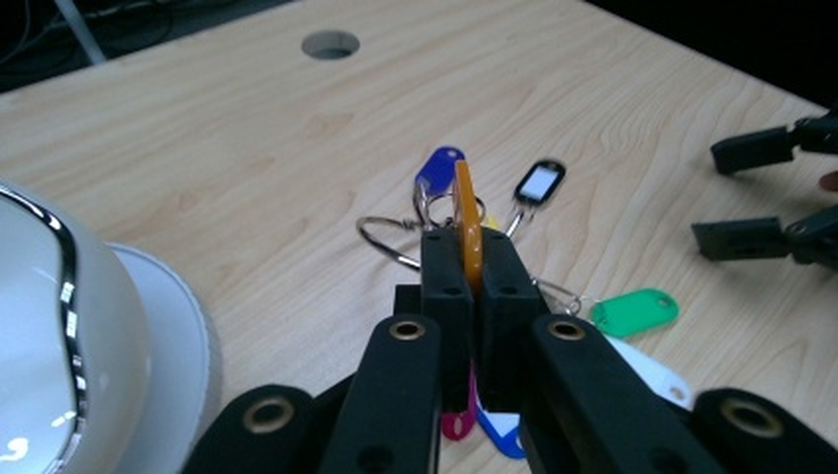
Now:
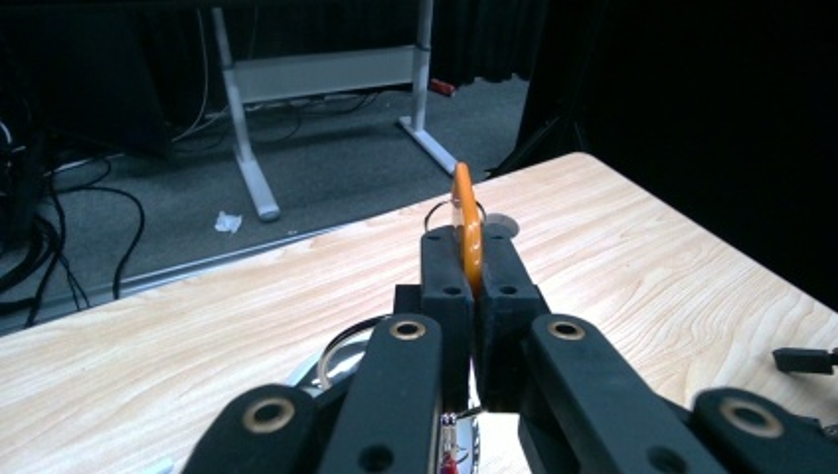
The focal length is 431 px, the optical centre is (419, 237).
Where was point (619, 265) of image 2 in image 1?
[503, 73]
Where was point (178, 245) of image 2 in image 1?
hidden
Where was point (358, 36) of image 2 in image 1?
out of view
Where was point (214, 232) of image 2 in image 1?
hidden
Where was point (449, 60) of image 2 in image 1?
out of view
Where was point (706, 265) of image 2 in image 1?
[624, 60]
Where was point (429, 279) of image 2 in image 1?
on the gripper
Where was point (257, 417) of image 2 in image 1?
on the gripper
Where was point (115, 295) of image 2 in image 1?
out of view
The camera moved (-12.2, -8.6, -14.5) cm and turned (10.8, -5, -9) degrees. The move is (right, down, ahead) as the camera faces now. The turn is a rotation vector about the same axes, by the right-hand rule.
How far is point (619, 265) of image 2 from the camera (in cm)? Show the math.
Match in image 1: (503, 73)
Lens distortion: small
Corrected for the turn = (503, 73) rotated by (-10.8, 5, 9) degrees = (556, 175)
Disparity in y = 175 − 265 = -90 px
Pixels from centre = 175 − 237 = -62 px
Depth = (focal length × move down − pixels from centre × move ahead) / disparity = (431 × (-8.6) − (-62) × (-14.5)) / (-90) = (-3706.6 − 899) / (-90) = -4605.6 / (-90) = 51.2 cm
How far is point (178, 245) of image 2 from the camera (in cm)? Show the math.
Match in image 1: hidden, so can't triangulate
Depth by eye ≈ 132.9 cm
